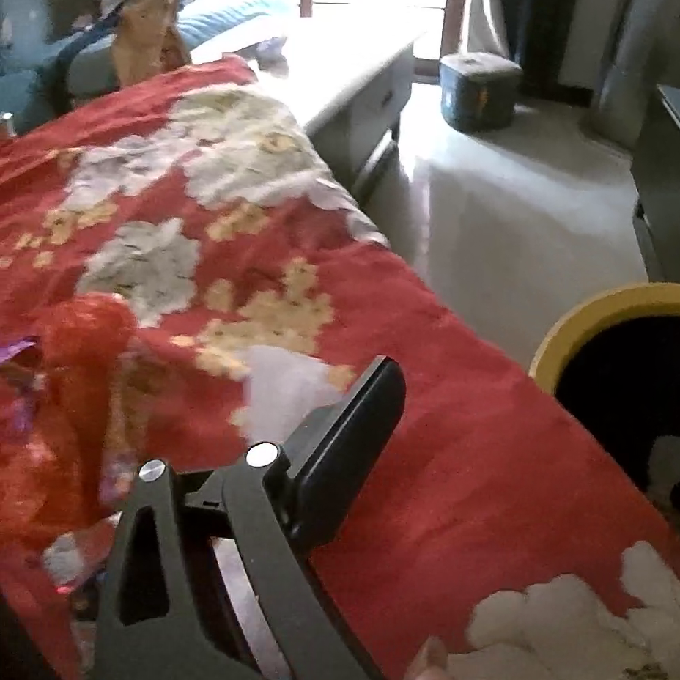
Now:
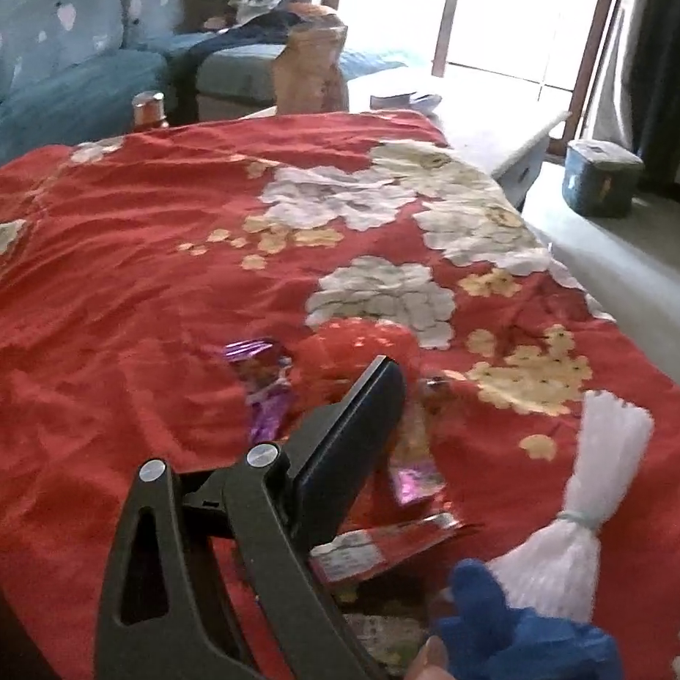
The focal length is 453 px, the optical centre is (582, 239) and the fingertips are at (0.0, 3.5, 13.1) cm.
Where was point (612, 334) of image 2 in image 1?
[369, 259]
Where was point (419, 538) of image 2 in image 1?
[103, 541]
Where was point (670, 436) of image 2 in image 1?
[425, 390]
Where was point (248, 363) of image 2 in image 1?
[9, 366]
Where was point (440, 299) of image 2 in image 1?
[185, 253]
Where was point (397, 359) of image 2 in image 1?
[98, 335]
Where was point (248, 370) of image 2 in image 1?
[12, 374]
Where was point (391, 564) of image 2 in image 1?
[89, 570]
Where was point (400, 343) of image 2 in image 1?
[105, 315]
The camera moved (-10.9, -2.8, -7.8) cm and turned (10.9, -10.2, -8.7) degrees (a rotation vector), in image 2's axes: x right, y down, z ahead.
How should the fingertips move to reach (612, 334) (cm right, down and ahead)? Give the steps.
In image 1: (369, 259)
Lens distortion: too large to triangulate
Depth by eye ≈ 34.5 cm
Right of the camera ≈ 2.4 cm
Down from the camera ≈ 7.4 cm
Offset = (right, down, depth) − fingertips = (2.4, 7.4, 34.5) − (0.0, 3.5, 13.1) = (2.4, 3.9, 21.4) cm
Is that point where the fingertips would close? no
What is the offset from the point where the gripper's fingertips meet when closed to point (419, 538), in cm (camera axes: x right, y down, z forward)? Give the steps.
In image 1: (103, 541)
Lens distortion: too large to triangulate
Depth by eye ≈ 14.8 cm
Right of the camera ≈ -6.7 cm
Down from the camera ≈ 12.3 cm
Offset = (right, down, depth) − fingertips = (-6.7, 12.3, 14.8) − (0.0, 3.5, 13.1) = (-6.7, 8.8, 1.7) cm
Is that point where the fingertips would close? no
